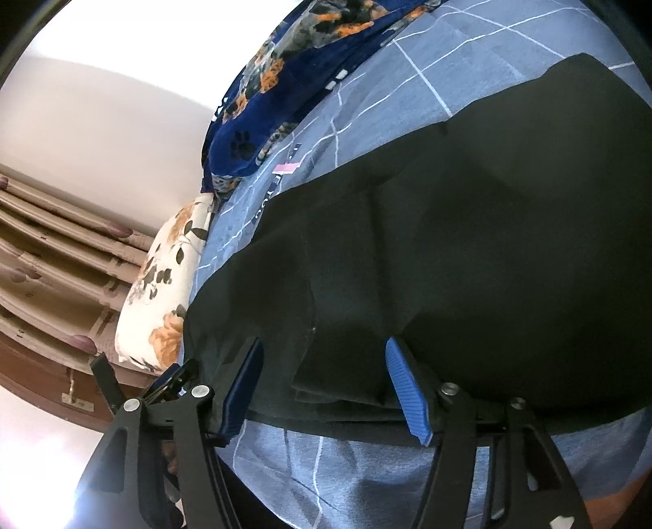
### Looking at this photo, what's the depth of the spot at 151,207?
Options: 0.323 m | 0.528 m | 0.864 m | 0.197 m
0.864 m

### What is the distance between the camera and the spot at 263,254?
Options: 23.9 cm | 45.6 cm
23.9 cm

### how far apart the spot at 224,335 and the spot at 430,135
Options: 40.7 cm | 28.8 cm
28.8 cm

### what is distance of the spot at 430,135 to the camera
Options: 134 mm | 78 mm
134 mm

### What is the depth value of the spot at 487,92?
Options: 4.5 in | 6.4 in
4.5 in

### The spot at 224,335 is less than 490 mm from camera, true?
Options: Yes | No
Yes

